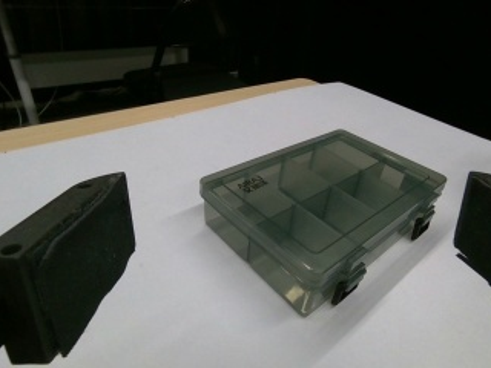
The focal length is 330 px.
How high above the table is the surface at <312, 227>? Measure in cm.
~3.3 cm
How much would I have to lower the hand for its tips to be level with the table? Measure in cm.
~14.4 cm
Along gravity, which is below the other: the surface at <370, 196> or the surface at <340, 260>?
The surface at <370, 196>
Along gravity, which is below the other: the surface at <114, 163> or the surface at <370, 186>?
The surface at <114, 163>
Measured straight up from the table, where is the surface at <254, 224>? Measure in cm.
~4.3 cm
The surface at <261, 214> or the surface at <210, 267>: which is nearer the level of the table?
The surface at <210, 267>
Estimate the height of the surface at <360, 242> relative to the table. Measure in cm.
~5.0 cm
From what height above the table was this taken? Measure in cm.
~20.8 cm
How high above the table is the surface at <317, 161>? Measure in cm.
~2.6 cm
